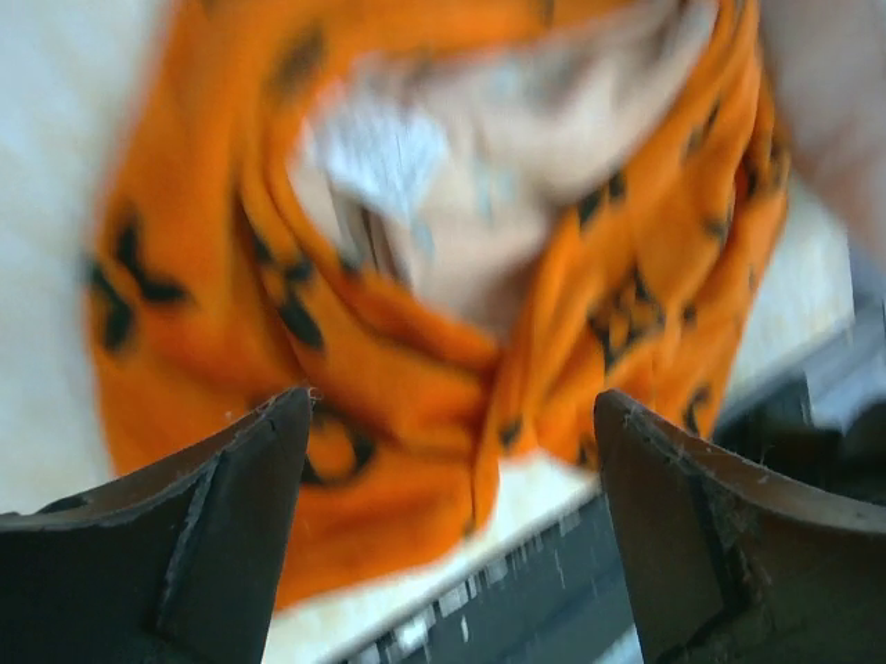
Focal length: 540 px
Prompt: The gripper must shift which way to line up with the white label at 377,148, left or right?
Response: left

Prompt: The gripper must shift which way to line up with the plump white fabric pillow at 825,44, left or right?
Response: right

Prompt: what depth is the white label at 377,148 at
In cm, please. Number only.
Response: 24.3

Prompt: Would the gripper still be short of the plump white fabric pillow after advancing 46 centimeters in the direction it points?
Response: no

